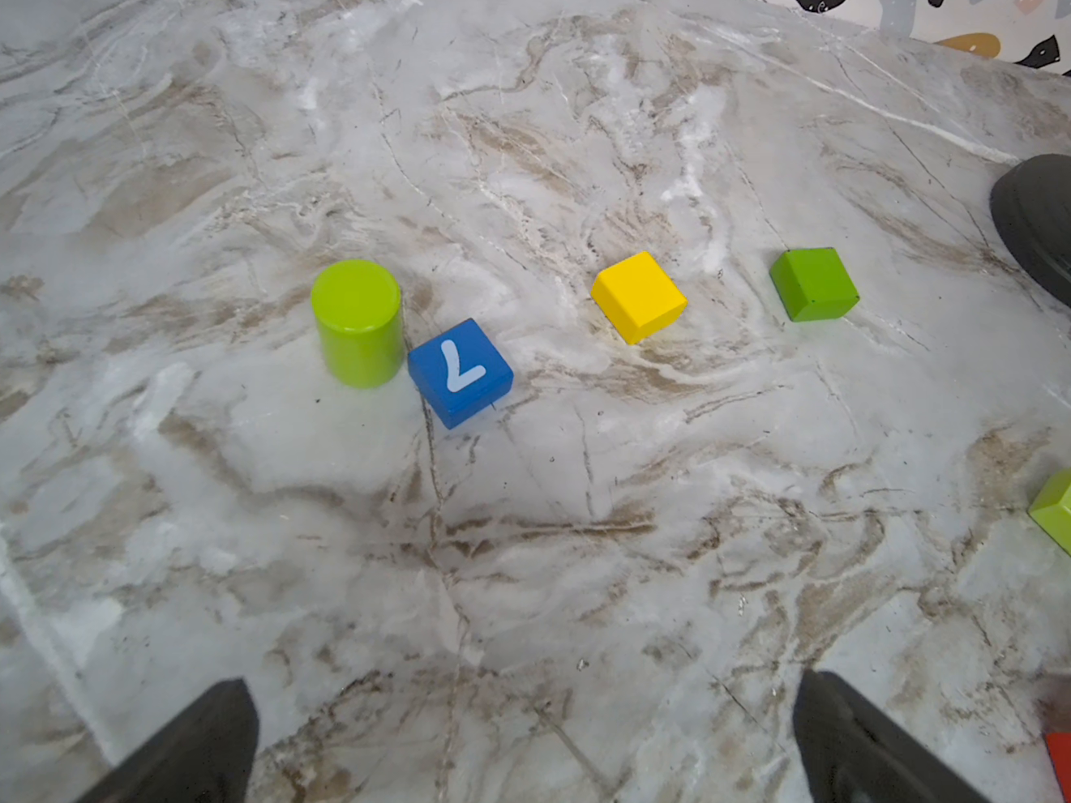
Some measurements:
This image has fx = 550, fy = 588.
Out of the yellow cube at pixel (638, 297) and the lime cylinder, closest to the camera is the lime cylinder.
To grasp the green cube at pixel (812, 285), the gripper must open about 34 mm.
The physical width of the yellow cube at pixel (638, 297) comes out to 32 mm.
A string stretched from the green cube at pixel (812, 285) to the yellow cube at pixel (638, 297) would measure 89 mm.
